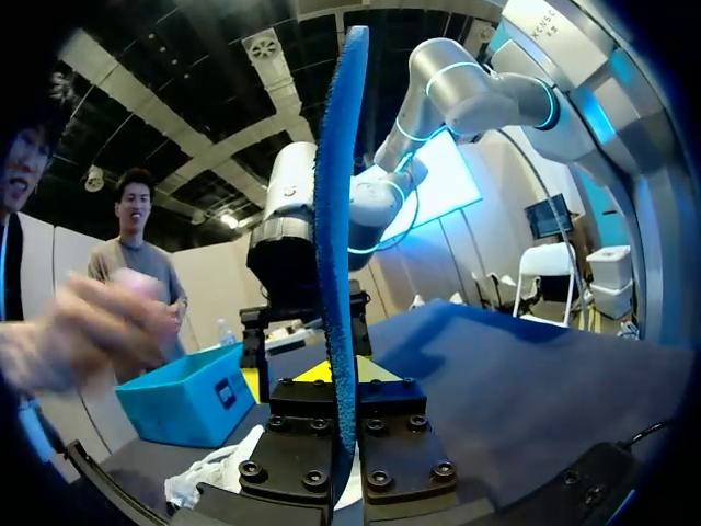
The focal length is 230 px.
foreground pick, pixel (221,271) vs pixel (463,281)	Pixel (463,281)
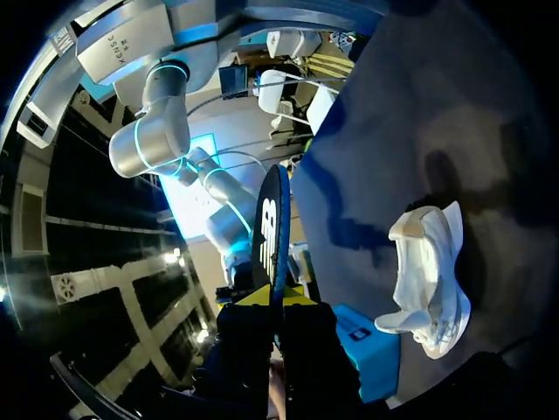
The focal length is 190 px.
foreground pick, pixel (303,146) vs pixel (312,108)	Pixel (312,108)
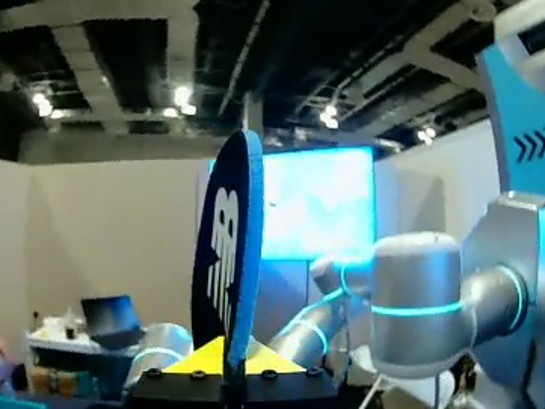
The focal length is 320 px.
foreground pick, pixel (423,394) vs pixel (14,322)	Pixel (423,394)
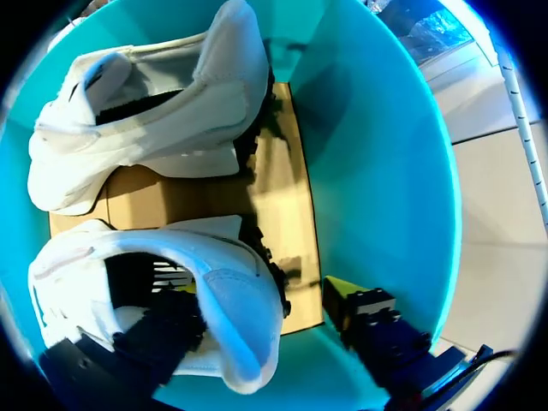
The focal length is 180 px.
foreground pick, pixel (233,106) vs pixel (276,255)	Pixel (233,106)
